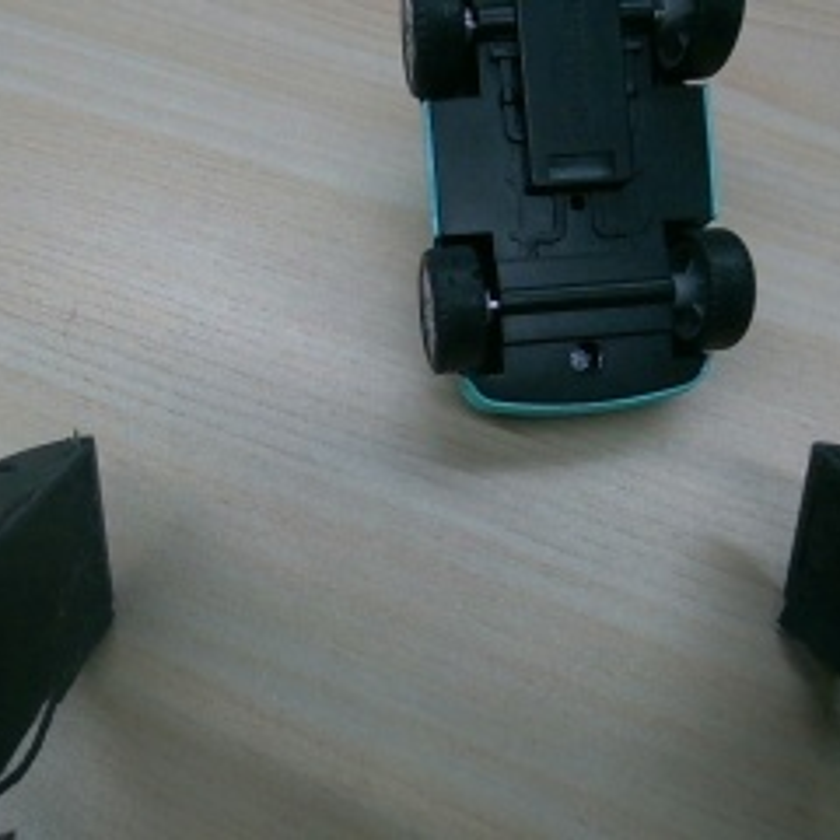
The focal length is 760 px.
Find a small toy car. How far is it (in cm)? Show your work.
Location: (586, 292)
Endpoints: (431, 210), (711, 199)
Span in the image = √((711 − 431)² + (210 − 199)²) = 280 px
Real span ≈ 3.8 cm
Depth = focal length × real span ÷ span in the image = 760 × 3.8 ÷ 280 = 10.3 cm
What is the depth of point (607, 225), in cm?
10.0
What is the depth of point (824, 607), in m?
0.079
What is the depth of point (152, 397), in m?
0.114
